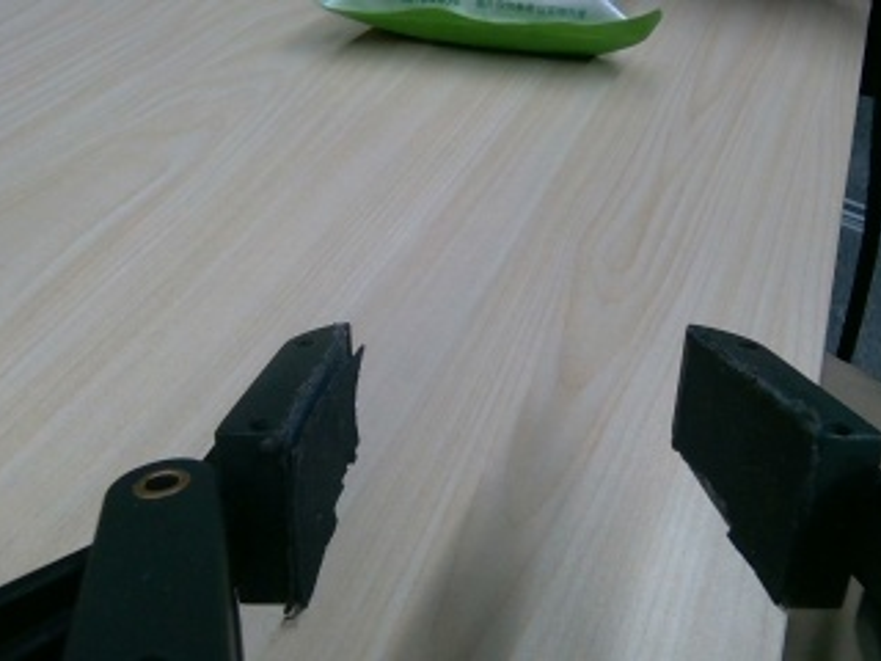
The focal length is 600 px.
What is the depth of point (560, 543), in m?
0.149
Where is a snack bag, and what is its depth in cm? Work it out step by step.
Position in the image: (524, 31)
Edges: (381, 27), (653, 27)
Size in pixels = 653 - 381 = 272 px
Actual size ≈ 11.9 cm
Distance from the camera = focal length * actual size / size in pixels = 600 * 11.9 / 272 = 26.2 cm
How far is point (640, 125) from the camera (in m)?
0.252
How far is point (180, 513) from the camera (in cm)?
6.3
